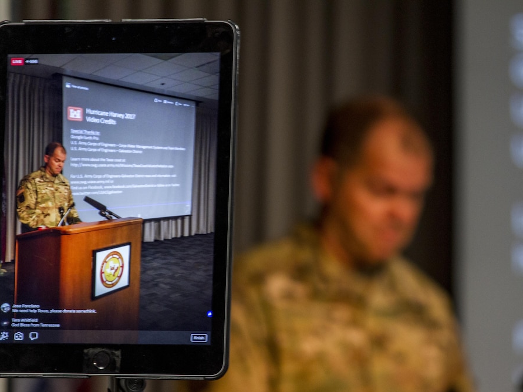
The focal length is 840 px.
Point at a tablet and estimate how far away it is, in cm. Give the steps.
Location: (111, 198)
Edge pixels: (95, 374), (121, 22)
Span in pixels = sqrt((121 - 95)**2 + (374 - 22)**2) = 353 px
Actual span ~ 24.0 cm
Depth = focal length * actual span / span in pixels = 840 * 24.0 / 353 = 57.1 cm
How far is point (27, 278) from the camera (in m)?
0.57
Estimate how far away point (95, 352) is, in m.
0.56
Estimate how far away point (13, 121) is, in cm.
57.5
